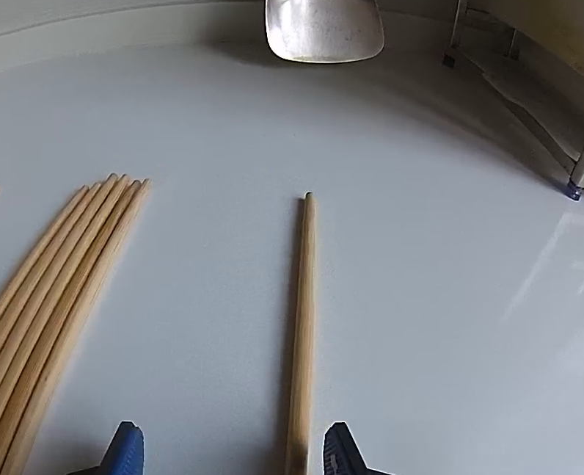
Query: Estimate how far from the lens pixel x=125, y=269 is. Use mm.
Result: 178 millimeters
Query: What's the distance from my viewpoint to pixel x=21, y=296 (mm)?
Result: 157 millimeters
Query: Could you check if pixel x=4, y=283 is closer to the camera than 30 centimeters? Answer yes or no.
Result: Yes
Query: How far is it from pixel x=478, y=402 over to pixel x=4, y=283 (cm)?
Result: 19.7 centimeters
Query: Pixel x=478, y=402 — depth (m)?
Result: 0.145 meters
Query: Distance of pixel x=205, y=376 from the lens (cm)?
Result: 14.3 centimeters
